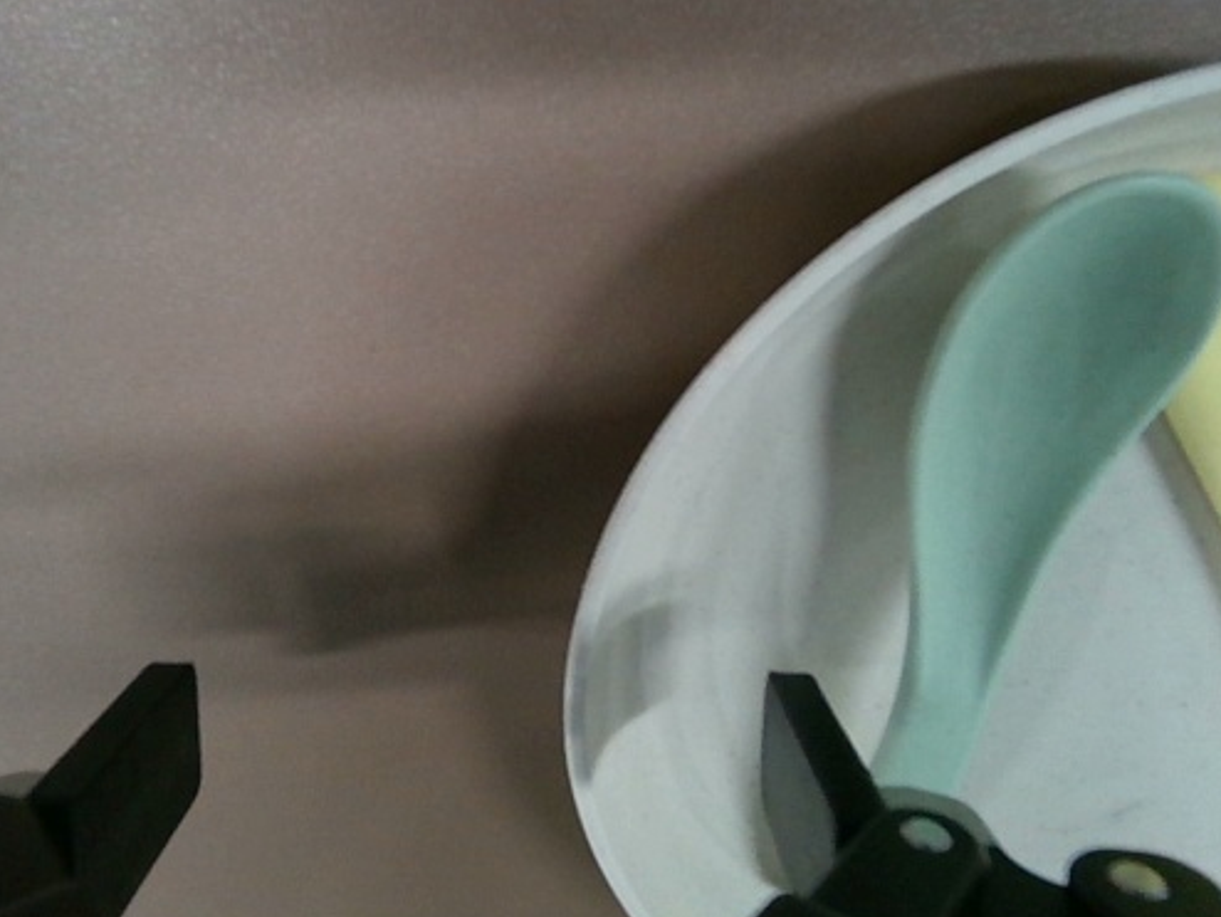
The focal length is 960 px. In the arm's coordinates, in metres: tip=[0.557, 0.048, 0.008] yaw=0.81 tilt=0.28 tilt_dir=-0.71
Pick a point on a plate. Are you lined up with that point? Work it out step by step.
Plate: pixel (750, 557)
Where the gripper would land: (484, 681)
Gap right in the image ≈ 0.046 m
Gap up in the image ≈ 0.027 m
Image right, in the arm's axes = (cos(yaw), sin(yaw)) = (cos(0.81), sin(0.81)) = (0.689, 0.724)
Image up, in the arm's axes = (-sin(yaw), cos(yaw)) = (-0.724, 0.689)
Move = gap right * image right + gap up * image up = 0.046 * (0.689, 0.724) + 0.027 * (-0.724, 0.689) = (0.012, 0.052) m
Goal = tip + move = (0.557, 0.048) + (0.012, 0.052) = (0.569, 0.100) m
Length of the move = sqrt(0.012^2 + 0.052^2) = 0.053 m
Lined up (within 0.02 m)? 0.053 >= 0.02, so no
